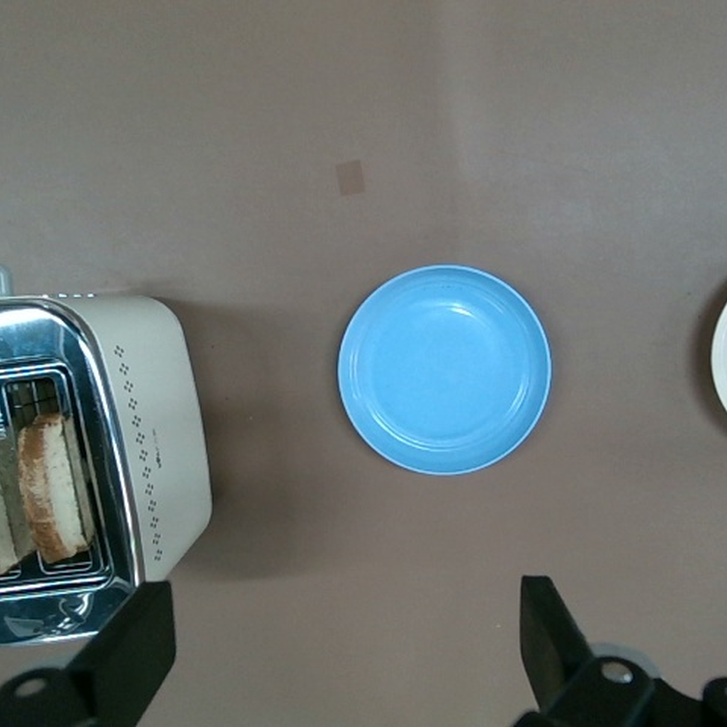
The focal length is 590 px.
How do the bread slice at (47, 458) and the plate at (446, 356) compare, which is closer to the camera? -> the bread slice
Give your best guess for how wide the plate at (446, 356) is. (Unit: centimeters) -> approx. 20.0 cm
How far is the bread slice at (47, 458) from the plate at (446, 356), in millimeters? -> approx. 341 mm
